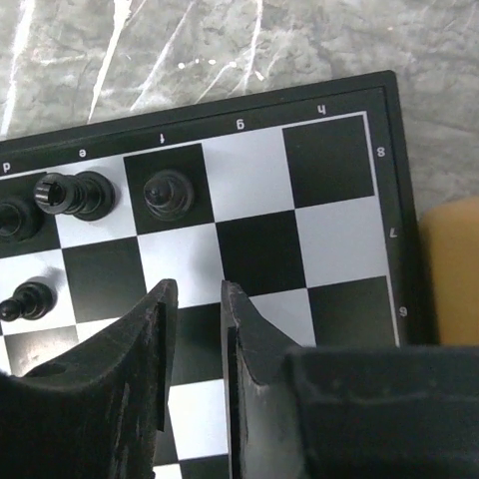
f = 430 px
Q1. How far apart sideways are the gripper tips and the board near (296,229), and in what direction? (in centimetres) Answer in a sentence.
A1. I'd say 3.8 centimeters to the right.

Q2. From the tips of the fingers, how far forward along the approach axis is the board near (296,229)? (in centimetres) Tell me briefly.
A2. 3.1 centimeters in the pointing direction.

